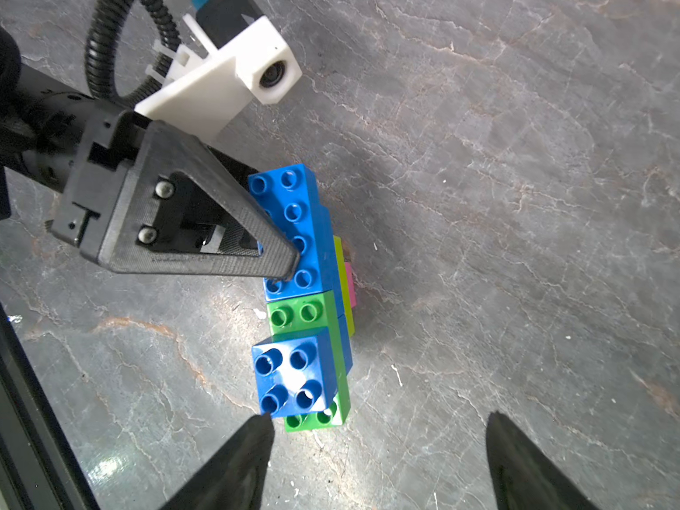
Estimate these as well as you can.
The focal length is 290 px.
For my lab report, what is the width of the blue square brick at (293, 358) (centimeters)? Roughly is fine. Say it as you would aloud. Answer: four centimetres
